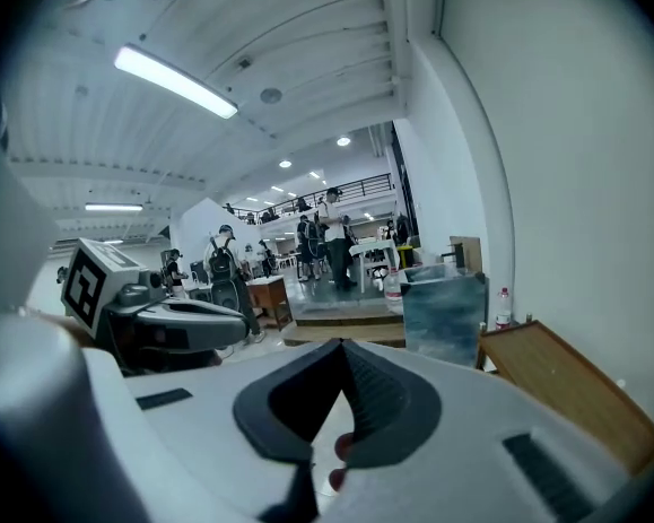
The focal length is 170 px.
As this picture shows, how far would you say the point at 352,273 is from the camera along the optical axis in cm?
306.0

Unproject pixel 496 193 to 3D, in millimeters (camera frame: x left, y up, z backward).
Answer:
(-933, 372, -632)

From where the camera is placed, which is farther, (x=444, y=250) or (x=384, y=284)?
(x=384, y=284)

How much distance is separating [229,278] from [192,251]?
3.06 metres

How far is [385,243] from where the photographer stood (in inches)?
90.50

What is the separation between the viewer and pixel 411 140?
1.90 metres

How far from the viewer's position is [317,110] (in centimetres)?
179.5

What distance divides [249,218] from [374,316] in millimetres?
5642

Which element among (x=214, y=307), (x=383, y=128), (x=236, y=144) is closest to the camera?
(x=214, y=307)

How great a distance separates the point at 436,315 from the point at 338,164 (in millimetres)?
6372

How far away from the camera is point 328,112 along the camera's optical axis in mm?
1859

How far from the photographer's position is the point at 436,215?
165.2cm

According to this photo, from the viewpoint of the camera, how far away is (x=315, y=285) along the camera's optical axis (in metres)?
3.84

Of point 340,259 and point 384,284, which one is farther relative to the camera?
point 340,259

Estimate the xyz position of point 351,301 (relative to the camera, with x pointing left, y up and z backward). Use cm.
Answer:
(-35.7, -57.9, -241.7)

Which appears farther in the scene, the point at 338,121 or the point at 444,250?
the point at 338,121

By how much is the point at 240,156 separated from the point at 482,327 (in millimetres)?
3494

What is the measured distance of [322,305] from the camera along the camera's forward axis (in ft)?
8.40

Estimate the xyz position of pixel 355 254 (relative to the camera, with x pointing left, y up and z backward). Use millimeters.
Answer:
(-451, 109, -2673)

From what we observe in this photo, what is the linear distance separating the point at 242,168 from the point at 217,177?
0.66 m

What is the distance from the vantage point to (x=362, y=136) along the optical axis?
5248 millimetres

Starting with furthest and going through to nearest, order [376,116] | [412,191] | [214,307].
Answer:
[412,191], [376,116], [214,307]

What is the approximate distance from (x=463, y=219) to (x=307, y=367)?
1.40 meters
